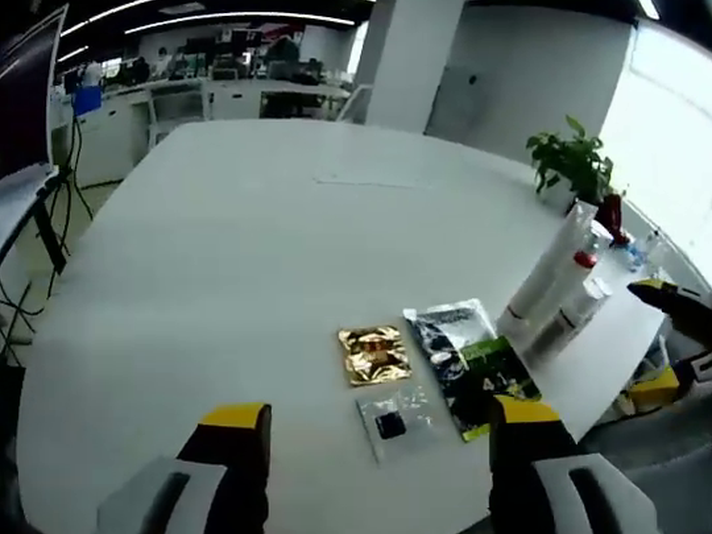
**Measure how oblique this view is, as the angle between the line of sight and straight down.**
51°

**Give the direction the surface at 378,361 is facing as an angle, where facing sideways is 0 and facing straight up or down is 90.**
90°

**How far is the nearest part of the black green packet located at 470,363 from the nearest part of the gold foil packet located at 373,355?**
2 cm

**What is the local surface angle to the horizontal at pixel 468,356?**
1°

